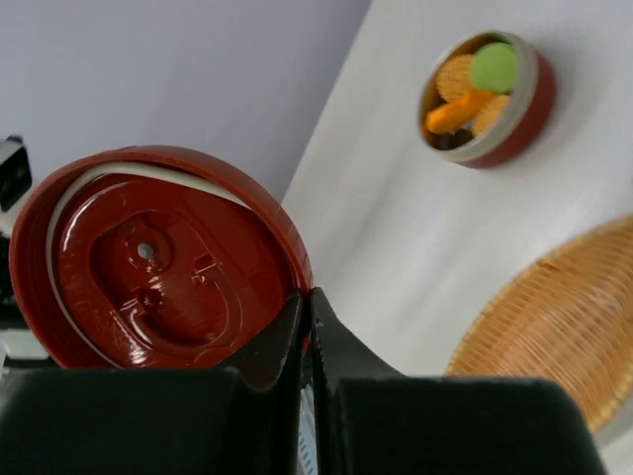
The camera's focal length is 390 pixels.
| the orange woven leaf-shaped tray @ 559,322 distance from viewpoint | 11.1 inches |
| estimated depth of the lunch box @ 490,97 | 13.6 inches |
| real distance point 239,223 to the orange woven leaf-shaped tray @ 559,322 | 10.2 inches |
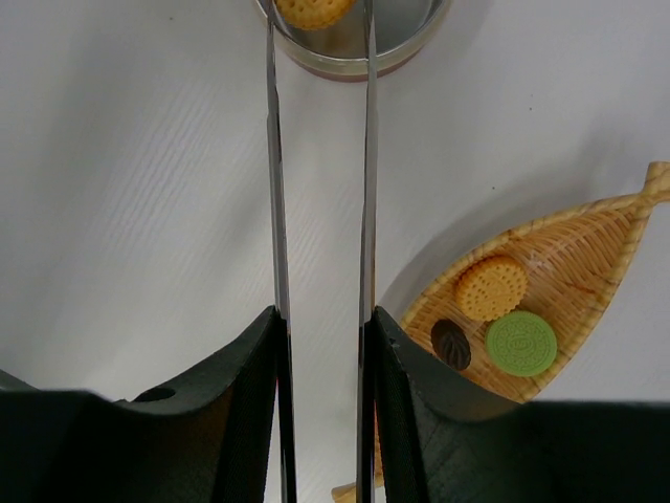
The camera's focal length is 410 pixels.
| the orange tray @ 586,262 distance from viewpoint | 10.0 inches |
| estimated depth of point 261,358 | 3.8 inches |
| real distance point 25,220 to point 261,358 | 11.4 inches |
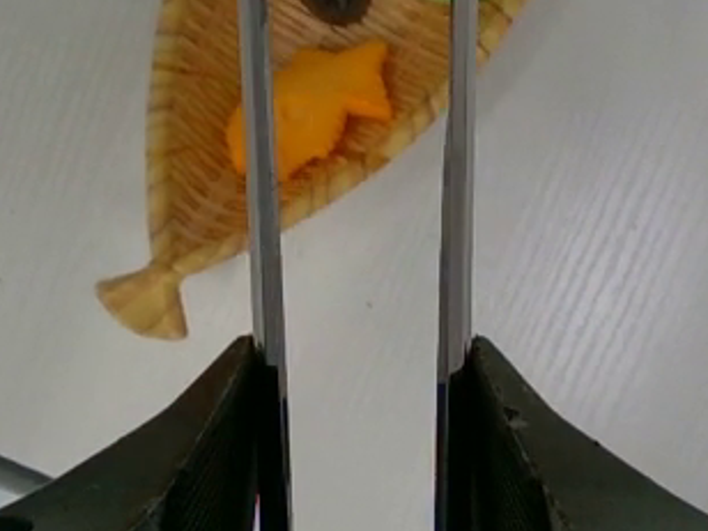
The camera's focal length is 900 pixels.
| point 495,93 distance from viewpoint | 12.6 inches |
| estimated depth of point 495,175 | 12.8 inches |
| real distance point 571,256 to point 495,175 | 1.6 inches |
